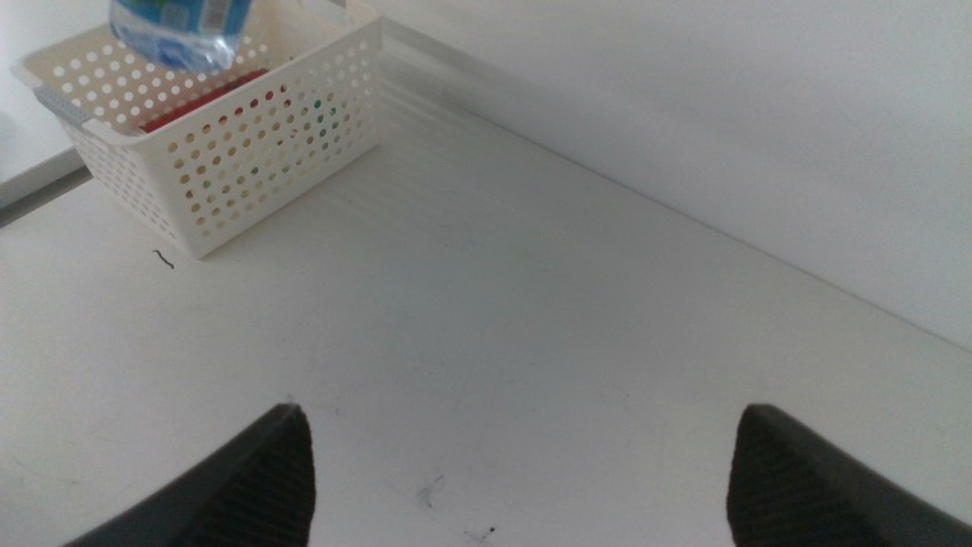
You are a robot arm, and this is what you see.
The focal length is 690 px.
- EE-frame delta to the bottle: left: 155 millimetres, up: 65 millimetres, forward: 253 millimetres
